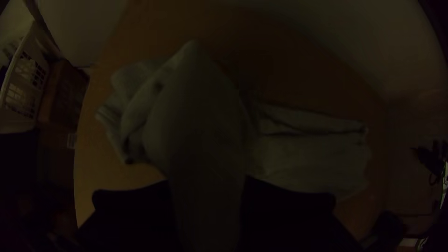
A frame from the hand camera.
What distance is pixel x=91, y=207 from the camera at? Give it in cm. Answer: The camera is 16.4 cm from pixel x=91, y=207.
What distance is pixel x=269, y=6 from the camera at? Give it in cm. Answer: Looks like 29.5 cm.
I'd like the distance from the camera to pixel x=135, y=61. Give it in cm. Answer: Approximately 22.5 cm.
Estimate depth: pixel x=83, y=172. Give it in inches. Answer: The depth is 6.8 in.
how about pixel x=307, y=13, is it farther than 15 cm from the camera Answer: yes
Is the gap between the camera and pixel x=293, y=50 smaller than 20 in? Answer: yes
